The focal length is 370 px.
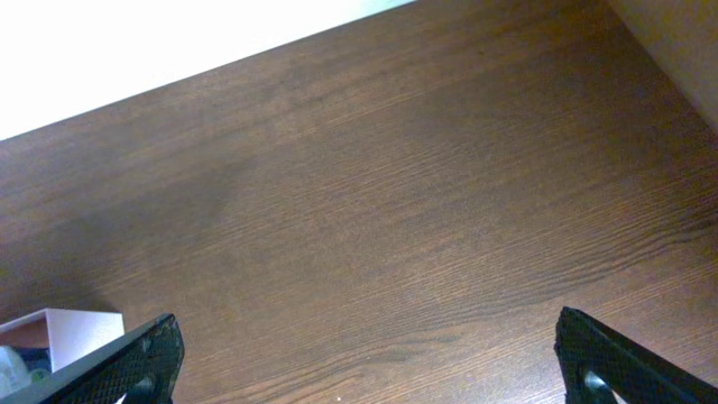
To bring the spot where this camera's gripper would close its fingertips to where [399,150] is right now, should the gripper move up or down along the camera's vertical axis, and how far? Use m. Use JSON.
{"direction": "up", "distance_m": 0.094}

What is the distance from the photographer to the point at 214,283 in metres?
0.390

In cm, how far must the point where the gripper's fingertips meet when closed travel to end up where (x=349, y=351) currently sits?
28.9

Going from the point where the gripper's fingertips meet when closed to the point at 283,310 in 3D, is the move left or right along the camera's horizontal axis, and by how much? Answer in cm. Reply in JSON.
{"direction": "left", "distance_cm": 7.5}

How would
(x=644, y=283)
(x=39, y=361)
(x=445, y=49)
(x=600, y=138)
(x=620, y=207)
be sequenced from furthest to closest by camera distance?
(x=445, y=49) → (x=600, y=138) → (x=620, y=207) → (x=644, y=283) → (x=39, y=361)

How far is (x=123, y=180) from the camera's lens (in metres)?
0.439

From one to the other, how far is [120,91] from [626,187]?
2.045 feet

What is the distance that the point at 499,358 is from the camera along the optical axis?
350 millimetres

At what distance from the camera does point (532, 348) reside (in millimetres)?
351

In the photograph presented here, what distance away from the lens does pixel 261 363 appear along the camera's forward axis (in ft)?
1.184

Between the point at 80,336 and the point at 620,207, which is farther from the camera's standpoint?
the point at 620,207

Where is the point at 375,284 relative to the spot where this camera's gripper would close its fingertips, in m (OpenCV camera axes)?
(0.020, 0.052, 0.286)

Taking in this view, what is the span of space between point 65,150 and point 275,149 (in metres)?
0.271

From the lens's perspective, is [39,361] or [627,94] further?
[627,94]

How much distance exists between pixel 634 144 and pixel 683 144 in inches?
2.13

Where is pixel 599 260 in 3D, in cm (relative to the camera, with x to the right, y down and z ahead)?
(25.4, 6.3, 37.6)

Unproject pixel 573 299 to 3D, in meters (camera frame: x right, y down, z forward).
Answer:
(0.220, 0.099, 0.364)

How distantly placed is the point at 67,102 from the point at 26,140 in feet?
0.257

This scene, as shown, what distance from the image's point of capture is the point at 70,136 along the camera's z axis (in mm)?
464

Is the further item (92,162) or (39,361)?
(92,162)

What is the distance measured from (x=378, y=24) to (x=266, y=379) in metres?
0.458

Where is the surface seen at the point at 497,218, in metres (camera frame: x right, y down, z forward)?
(0.155, 0.019, 0.397)

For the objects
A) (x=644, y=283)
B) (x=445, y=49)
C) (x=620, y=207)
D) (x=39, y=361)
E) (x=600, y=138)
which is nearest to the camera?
(x=39, y=361)

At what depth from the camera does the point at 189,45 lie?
1.459 feet

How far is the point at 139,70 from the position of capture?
1.477ft

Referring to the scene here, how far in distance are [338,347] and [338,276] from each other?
0.229ft

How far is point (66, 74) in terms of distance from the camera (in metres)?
0.421
